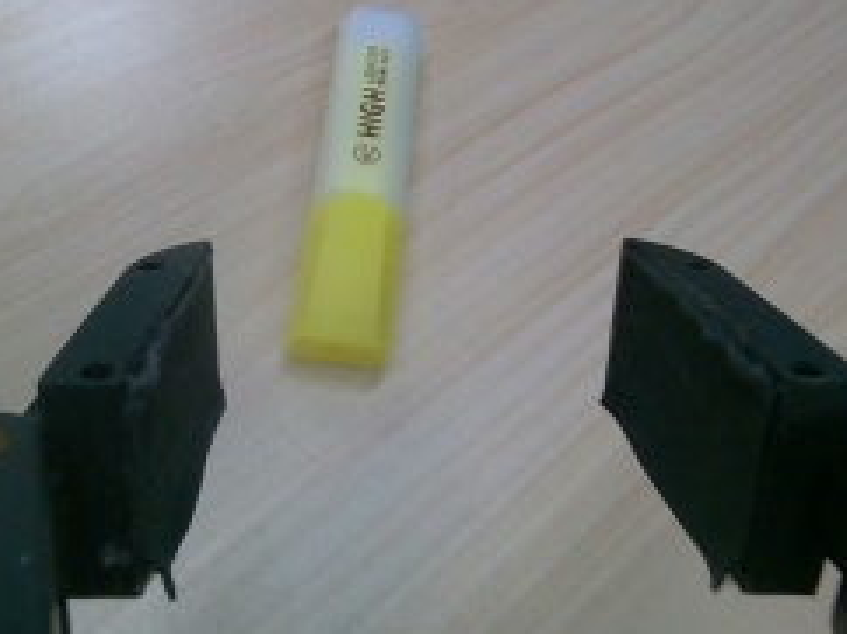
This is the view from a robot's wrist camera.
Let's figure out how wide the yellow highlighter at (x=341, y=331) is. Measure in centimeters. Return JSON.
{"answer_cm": 2.4}
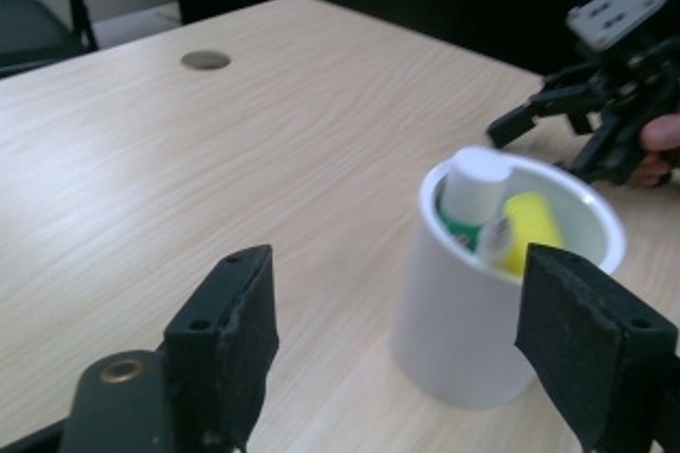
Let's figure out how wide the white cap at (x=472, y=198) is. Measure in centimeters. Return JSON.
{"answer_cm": 2.4}
